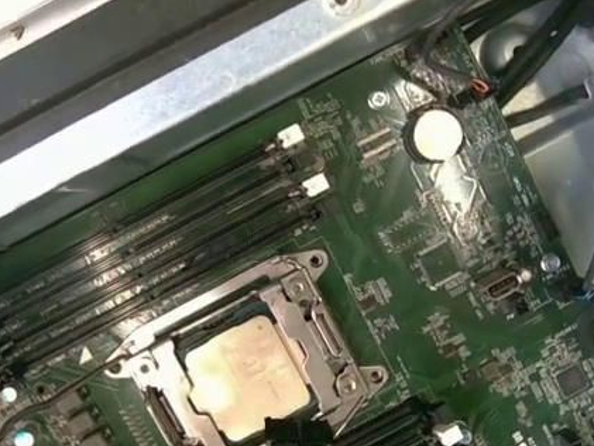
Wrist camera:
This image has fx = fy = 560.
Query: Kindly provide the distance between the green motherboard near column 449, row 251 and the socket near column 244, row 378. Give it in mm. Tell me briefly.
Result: 101 mm or so.
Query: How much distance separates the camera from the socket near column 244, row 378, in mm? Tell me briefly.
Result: Maybe 227 mm.
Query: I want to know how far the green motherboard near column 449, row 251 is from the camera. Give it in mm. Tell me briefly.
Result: Roughly 241 mm.
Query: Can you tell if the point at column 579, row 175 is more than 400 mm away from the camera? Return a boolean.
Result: false
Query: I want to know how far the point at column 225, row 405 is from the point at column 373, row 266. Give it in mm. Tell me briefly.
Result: 85 mm
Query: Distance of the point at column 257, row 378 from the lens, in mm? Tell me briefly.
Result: About 228 mm from the camera.
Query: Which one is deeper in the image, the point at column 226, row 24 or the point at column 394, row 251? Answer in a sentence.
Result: That's the point at column 394, row 251.
